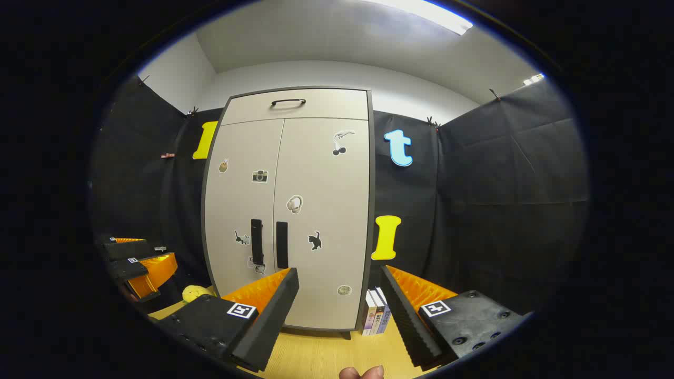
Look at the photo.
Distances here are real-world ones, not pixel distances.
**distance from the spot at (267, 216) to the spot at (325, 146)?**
Just about 0.267 metres.

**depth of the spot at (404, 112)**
Depth: 0.965 metres.

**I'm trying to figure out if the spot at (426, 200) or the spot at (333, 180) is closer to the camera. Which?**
I'd say the spot at (333, 180).

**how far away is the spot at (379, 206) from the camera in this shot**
The spot at (379, 206) sits about 0.855 metres away.

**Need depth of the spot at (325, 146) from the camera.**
Roughly 0.411 metres.

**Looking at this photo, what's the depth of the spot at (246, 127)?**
Estimated at 0.406 metres.

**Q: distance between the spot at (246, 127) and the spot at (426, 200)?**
I get 0.985 metres.

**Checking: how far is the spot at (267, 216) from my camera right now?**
Depth: 0.408 metres.

